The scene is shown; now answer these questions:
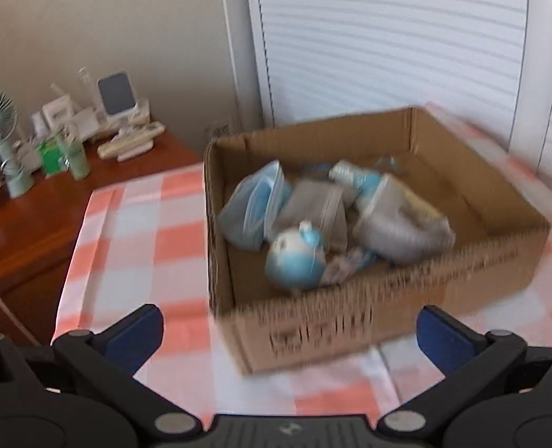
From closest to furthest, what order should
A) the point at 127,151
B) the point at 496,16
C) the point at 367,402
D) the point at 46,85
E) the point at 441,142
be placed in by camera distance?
the point at 367,402, the point at 441,142, the point at 496,16, the point at 127,151, the point at 46,85

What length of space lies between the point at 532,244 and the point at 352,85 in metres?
0.578

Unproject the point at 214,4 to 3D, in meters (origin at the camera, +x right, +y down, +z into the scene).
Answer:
(-0.161, -0.553, 0.873)

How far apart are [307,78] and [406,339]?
717mm

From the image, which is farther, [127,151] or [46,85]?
[46,85]

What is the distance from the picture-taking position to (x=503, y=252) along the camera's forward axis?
235 millimetres

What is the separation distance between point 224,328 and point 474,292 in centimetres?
17.7

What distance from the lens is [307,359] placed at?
26.2 cm

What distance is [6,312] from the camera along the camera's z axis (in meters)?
0.505

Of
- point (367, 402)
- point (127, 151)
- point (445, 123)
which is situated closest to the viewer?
point (367, 402)

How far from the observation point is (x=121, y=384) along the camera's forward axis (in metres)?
0.070

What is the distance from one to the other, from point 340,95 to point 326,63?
0.077 meters

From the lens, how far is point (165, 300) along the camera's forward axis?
0.333 meters

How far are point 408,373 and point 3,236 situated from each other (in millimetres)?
627

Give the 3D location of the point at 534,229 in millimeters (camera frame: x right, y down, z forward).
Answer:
(182, 5, 232)

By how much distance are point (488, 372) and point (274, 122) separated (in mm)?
1048

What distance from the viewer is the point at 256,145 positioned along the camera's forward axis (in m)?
0.419

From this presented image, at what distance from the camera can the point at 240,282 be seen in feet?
1.041

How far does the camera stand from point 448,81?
0.540 metres

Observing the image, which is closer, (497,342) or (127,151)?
(497,342)

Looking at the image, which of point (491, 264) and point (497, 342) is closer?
point (497, 342)

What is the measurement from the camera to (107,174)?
0.642m

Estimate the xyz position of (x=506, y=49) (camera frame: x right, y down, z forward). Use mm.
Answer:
(310, -235, 425)
